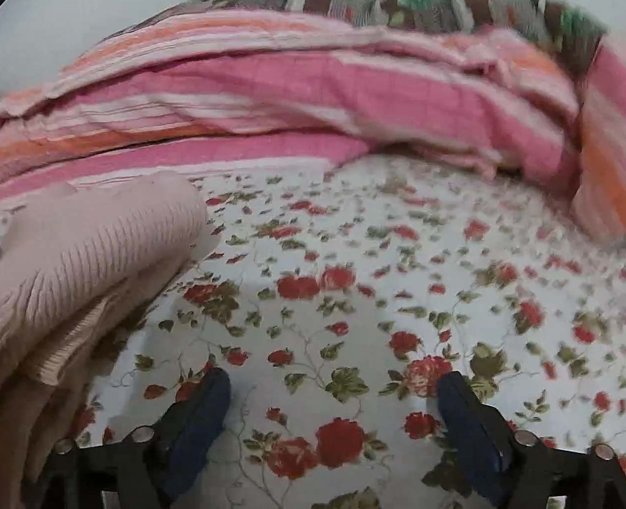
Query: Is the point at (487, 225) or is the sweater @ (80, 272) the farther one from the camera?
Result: The point at (487, 225)
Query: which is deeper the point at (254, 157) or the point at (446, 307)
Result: The point at (254, 157)
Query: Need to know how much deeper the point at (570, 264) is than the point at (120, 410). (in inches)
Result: Approx. 4.0 in
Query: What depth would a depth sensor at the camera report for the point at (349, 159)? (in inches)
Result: Approx. 14.1 in
